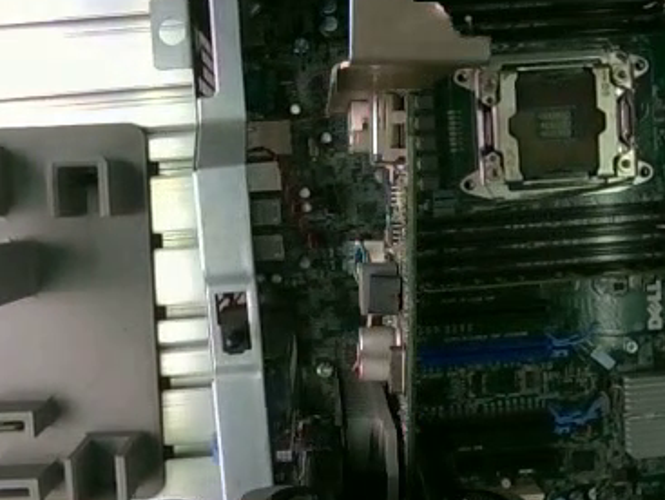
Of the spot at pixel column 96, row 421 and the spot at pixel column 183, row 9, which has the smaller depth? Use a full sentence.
Of the spot at pixel column 96, row 421 and the spot at pixel column 183, row 9, the lower depth value goes to the spot at pixel column 183, row 9.
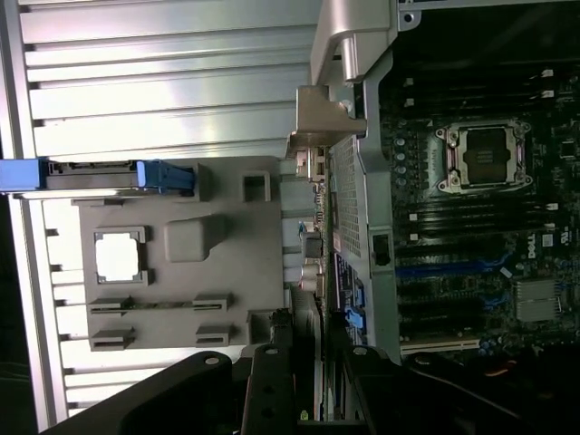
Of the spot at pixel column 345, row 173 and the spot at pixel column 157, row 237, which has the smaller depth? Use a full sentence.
Of the spot at pixel column 345, row 173 and the spot at pixel column 157, row 237, the lower depth value goes to the spot at pixel column 345, row 173.
